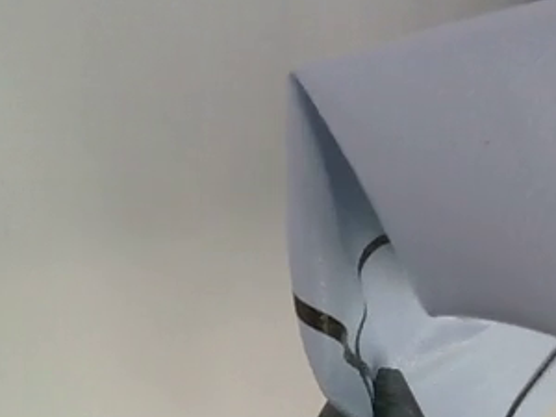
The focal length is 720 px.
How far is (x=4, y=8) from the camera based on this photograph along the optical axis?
336mm

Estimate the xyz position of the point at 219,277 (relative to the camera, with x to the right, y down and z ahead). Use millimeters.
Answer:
(-23, 29, 304)

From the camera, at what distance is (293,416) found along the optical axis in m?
0.289

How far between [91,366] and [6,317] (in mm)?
41

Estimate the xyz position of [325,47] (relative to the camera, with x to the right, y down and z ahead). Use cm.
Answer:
(2.1, -6.8, 31.5)

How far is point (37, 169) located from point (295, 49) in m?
0.119

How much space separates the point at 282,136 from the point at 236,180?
2.7cm

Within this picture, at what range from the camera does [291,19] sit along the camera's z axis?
0.319 meters

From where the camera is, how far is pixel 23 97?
0.328 metres

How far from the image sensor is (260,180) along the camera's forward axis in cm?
30.9

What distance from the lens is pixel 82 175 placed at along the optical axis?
319 mm

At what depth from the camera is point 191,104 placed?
318 mm

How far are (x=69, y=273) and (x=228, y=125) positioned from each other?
0.090 metres

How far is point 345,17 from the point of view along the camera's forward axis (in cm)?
31.7

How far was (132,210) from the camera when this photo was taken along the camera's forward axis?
313 mm

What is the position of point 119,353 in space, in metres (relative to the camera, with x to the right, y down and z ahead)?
(-0.064, 0.060, 0.303)
